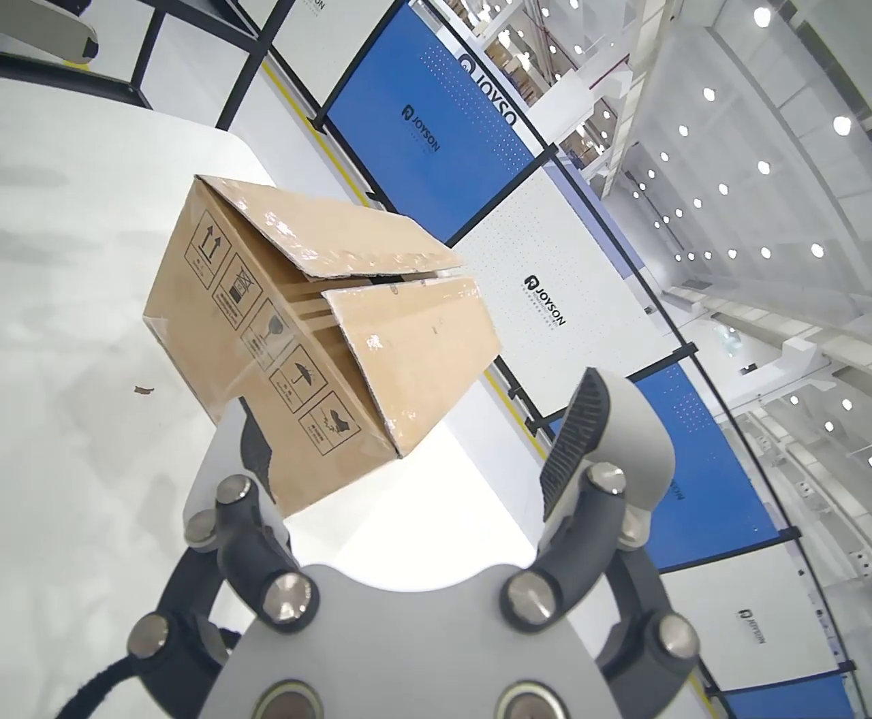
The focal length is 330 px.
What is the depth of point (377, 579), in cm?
34.0
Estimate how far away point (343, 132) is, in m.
2.568
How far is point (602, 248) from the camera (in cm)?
203.1
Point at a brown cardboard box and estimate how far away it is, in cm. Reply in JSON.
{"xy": [264, 306], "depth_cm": 22.1}
